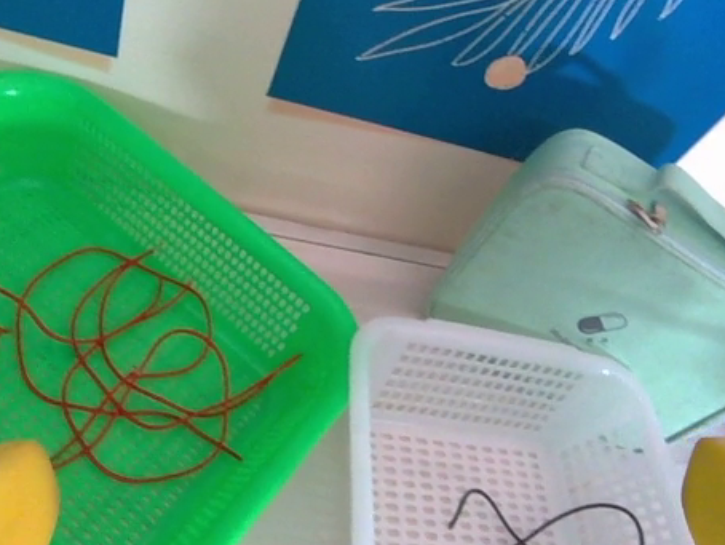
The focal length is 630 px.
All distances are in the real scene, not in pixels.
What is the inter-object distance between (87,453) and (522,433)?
359 millimetres

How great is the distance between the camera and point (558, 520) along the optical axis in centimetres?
53.7

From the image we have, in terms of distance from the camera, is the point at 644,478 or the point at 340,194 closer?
the point at 644,478

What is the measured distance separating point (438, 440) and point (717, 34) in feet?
1.356

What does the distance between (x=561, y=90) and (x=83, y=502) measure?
0.494m

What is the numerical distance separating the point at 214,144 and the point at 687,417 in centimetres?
48.0

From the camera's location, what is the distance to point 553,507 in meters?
0.545

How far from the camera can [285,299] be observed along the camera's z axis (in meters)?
0.483

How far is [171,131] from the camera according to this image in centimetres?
55.7

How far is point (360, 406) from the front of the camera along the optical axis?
1.366 ft

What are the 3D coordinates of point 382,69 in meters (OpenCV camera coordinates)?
(0.017, -0.170, 0.519)

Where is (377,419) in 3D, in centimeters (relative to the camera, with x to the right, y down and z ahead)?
(1.2, 12.0, 52.4)

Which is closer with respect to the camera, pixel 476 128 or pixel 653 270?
pixel 653 270

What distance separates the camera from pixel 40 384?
44.5 centimetres

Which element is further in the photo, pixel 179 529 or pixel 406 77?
pixel 406 77

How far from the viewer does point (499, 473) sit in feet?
1.789

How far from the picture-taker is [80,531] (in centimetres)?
40.4

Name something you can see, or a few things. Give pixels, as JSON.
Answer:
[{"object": "red wires", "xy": [101, 368]}]
